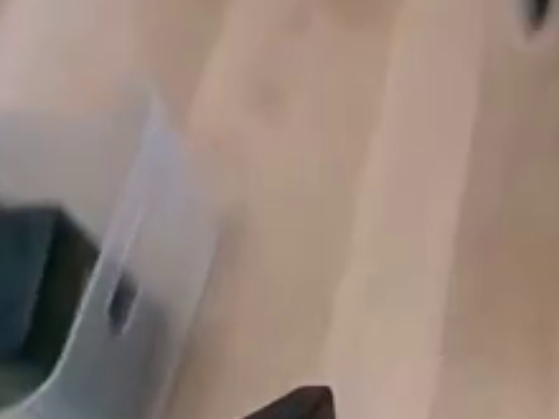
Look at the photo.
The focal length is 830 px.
In terms of distance from the camera, does the point at <539, 326> exceed the point at <90, 206>? Reply YES or NO.

NO.

For this image, determine the depth of the point at <138, 234>. Measure in meters.

About 0.321m.

If you measured from the camera, would the point at <268, 1> or the point at <478, 92> be closer?

The point at <478, 92>.

Checking: how far is the point at <298, 204> from my camera right now, in meters?

About 0.378m.

What's the distance from my viewpoint to the point at <212, 252>, in meters?

About 0.376m.

